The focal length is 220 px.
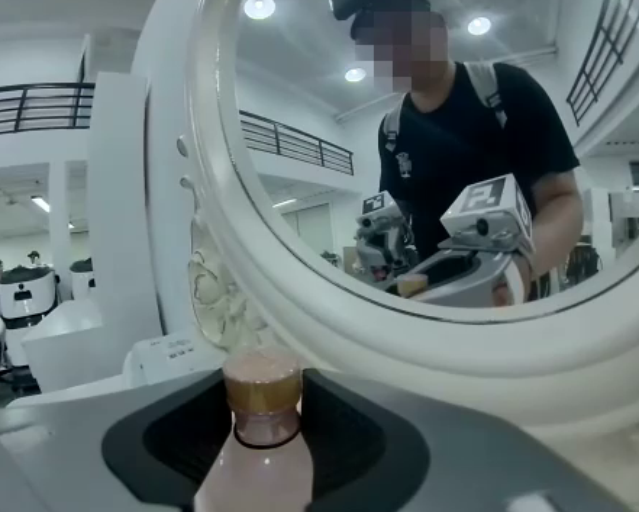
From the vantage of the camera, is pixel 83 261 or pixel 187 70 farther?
pixel 83 261

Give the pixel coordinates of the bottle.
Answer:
(254, 480)

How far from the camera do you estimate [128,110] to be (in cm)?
63.9

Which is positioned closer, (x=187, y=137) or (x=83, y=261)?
(x=187, y=137)

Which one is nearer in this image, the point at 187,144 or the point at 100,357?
the point at 187,144

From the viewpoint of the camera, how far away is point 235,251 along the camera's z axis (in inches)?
7.64

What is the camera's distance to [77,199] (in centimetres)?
179.8

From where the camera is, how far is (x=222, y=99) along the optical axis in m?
0.246

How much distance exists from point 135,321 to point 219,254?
822 mm

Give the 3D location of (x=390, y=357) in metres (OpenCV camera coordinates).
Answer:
(0.040, 0.054, 0.112)

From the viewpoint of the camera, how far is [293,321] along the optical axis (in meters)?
0.154

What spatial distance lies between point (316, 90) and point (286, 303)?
452.1 centimetres

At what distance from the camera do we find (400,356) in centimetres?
11.0

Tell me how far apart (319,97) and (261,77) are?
1182 mm

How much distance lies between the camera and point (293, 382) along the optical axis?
0.081m

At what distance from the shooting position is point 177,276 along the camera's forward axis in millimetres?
566

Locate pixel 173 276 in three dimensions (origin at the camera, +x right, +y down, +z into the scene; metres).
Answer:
(-0.459, 0.062, 0.592)
